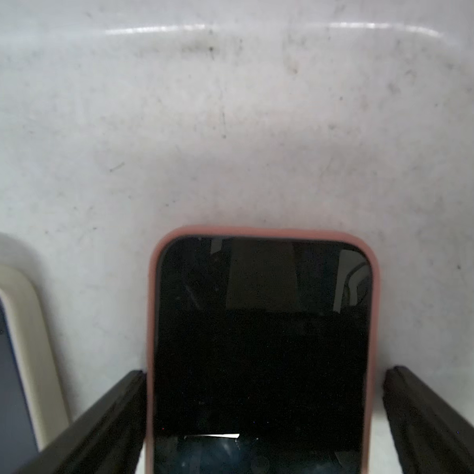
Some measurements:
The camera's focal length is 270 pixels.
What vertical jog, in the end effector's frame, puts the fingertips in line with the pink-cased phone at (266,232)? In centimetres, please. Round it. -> up: 5
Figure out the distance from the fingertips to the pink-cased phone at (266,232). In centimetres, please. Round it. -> 5
